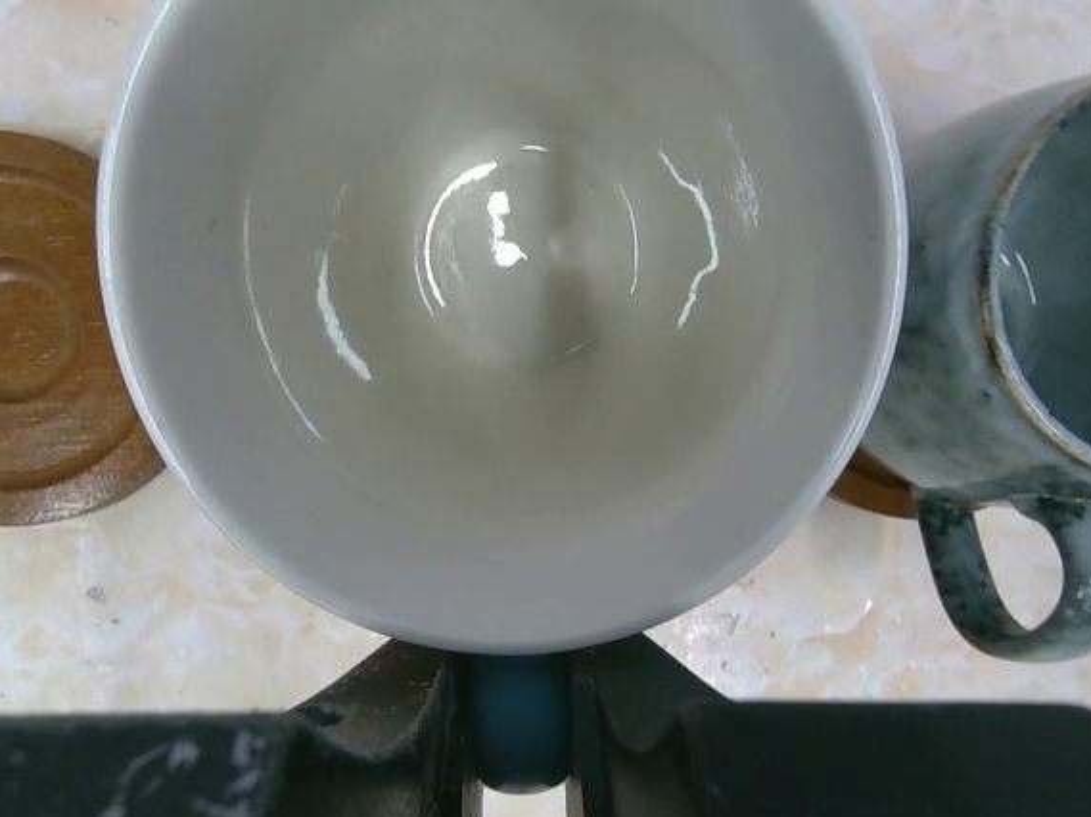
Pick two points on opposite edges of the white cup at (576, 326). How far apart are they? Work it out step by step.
True size: about 9.0 cm
Edge pixels: (112, 326), (896, 326)
Size in the image = 896 - 112 = 784 px
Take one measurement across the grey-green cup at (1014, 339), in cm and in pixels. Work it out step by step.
True size: about 12.0 cm
Edge pixels: (1014, 98), (1014, 658)
Size in the image = 658 - 98 = 560 px
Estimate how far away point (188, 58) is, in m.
0.083
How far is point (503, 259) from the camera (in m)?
0.123
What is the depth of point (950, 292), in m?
0.143
